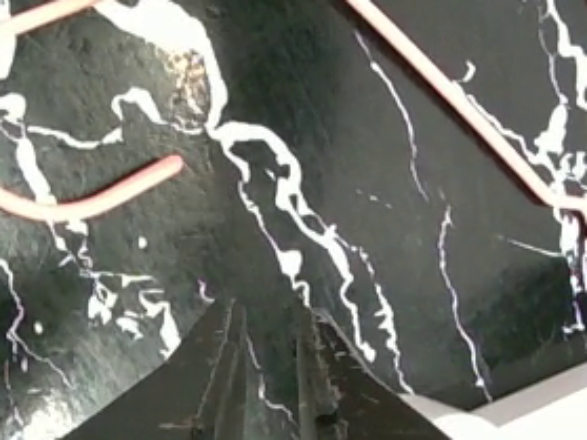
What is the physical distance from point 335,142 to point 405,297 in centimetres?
5.2

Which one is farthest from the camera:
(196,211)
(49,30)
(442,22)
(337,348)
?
(442,22)

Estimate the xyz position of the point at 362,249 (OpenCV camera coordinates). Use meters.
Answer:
(0.020, 0.008, 0.236)

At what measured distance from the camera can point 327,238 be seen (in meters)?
0.230

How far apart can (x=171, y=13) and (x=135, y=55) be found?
1.5 centimetres

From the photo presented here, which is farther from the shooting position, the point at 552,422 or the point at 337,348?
the point at 552,422

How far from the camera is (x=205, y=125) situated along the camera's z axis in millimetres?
209

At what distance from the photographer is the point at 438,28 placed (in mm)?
250

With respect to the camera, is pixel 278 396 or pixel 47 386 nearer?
pixel 47 386

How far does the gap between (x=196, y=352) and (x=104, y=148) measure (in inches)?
3.59

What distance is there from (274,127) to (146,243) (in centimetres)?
4.7

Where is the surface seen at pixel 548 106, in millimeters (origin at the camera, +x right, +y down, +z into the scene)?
(85, -38, 276)

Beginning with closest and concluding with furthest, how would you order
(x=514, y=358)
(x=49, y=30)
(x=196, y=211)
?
(x=49, y=30) → (x=196, y=211) → (x=514, y=358)

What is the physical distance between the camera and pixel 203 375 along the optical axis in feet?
0.353

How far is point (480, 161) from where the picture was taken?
0.855 feet

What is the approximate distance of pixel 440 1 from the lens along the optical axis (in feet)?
0.819

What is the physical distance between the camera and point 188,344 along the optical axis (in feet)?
0.404

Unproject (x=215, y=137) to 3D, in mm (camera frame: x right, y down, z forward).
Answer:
(-20, -21, 211)

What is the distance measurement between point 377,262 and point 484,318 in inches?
1.88

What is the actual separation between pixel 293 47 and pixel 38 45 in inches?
2.70

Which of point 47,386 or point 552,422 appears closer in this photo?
point 47,386

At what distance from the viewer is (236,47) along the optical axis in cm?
21.3

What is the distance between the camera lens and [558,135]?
0.279 meters
